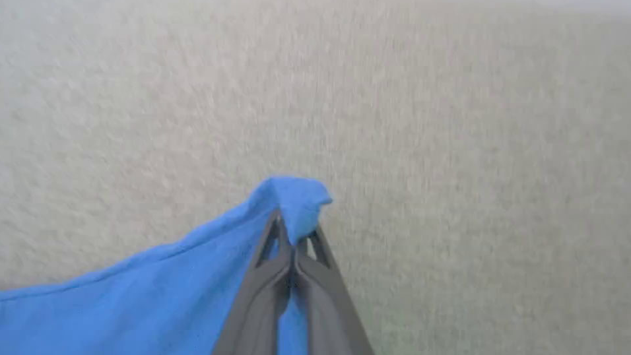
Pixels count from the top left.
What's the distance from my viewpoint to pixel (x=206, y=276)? The camera is 139 mm from pixel (x=206, y=276).
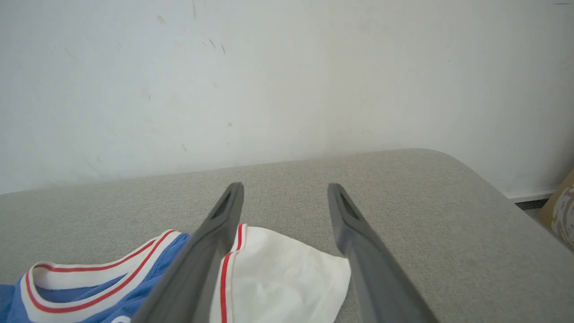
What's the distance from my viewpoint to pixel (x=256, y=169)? The camera is 406 mm from pixel (x=256, y=169).
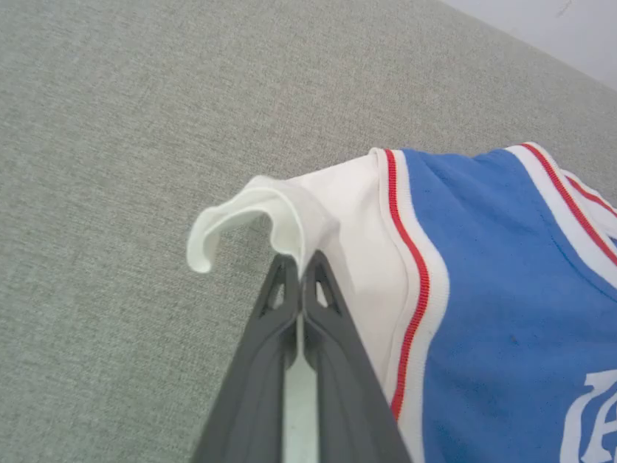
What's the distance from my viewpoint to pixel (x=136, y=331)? The camera is 138 mm from pixel (x=136, y=331).
